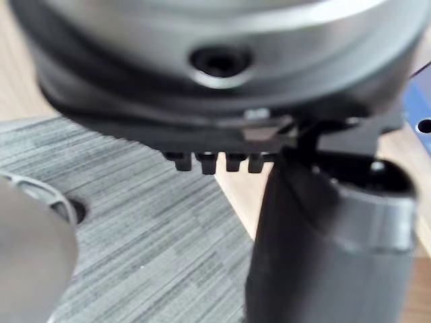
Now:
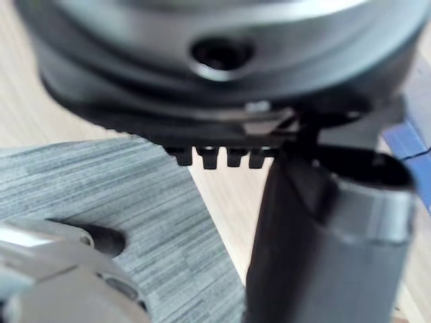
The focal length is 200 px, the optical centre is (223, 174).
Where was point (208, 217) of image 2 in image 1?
[213, 180]
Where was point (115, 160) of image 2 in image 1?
hidden
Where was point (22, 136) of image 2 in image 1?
[28, 105]
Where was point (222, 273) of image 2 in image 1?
[231, 228]
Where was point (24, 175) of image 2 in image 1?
[31, 147]
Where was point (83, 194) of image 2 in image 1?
[93, 163]
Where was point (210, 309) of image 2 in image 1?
[223, 260]
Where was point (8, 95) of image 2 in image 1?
[19, 56]
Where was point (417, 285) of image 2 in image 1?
hidden
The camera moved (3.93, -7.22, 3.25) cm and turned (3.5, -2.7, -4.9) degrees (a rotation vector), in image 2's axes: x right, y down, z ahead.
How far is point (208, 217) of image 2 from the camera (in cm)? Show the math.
Match in image 1: (213, 180)
Lens distortion: small
Corrected for the turn = (213, 180) rotated by (-3.5, 2.7, 4.9) degrees = (221, 192)
Disparity in y = 192 - 217 = -25 px
Pixels from centre = 192 - 174 = 18 px
Depth = (focal length * move down - pixels from centre * move ahead) / disparity = (200 * (-7.22) - 18 * 3.25) / (-25) = (-1444 - 58.5) / (-25) = -1502.5 / (-25) = 60.1 cm
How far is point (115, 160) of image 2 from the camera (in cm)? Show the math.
Match in image 1: hidden, so can't triangulate
Depth ~ 54.0 cm
